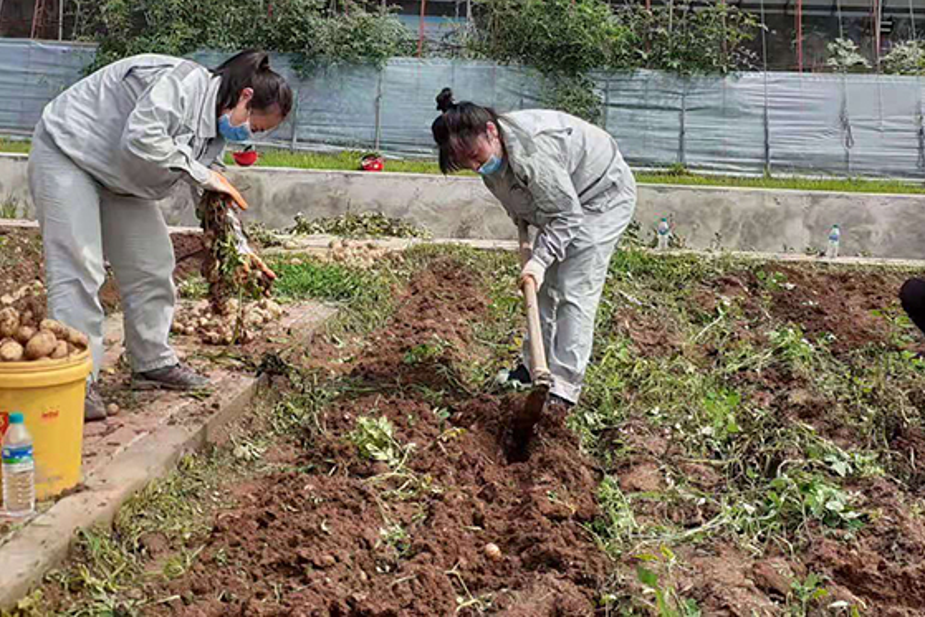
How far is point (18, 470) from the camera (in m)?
2.992
